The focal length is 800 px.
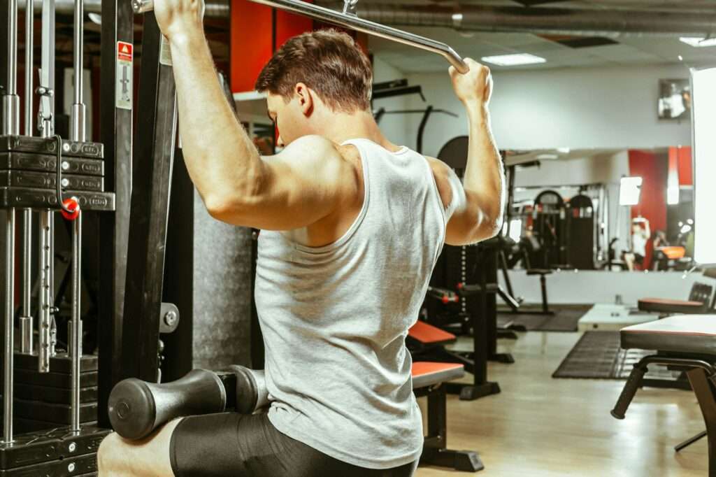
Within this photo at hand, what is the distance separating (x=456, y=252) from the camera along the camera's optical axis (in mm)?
7320

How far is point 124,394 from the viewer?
139 cm

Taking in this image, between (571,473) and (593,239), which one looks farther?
(593,239)

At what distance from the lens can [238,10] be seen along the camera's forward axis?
270 inches

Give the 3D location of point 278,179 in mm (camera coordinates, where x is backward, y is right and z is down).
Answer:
(-1118, -112, -83)

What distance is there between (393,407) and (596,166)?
10184 millimetres

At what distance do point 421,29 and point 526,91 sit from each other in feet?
9.68

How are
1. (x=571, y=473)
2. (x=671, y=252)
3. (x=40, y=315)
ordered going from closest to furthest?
(x=40, y=315), (x=571, y=473), (x=671, y=252)

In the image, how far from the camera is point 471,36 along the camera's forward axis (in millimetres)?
8977

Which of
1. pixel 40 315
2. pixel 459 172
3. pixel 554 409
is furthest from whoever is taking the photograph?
pixel 459 172

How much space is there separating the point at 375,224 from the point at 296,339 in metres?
0.23

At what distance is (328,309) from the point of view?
4.14ft

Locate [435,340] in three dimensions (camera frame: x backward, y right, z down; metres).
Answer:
(-4.67, 0.46, 0.60)

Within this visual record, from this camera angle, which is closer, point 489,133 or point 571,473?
point 489,133

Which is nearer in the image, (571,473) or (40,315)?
(40,315)

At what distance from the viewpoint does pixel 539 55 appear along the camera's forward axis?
34.1 ft

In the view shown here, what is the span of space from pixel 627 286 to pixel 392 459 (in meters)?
10.3

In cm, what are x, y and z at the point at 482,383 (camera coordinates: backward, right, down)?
(-498, 78, 91)

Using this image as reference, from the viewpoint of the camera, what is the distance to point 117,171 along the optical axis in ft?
7.50

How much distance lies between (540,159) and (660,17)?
146 inches

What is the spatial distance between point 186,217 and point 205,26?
6022 millimetres

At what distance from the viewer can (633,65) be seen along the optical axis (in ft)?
35.8

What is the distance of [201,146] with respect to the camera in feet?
3.51
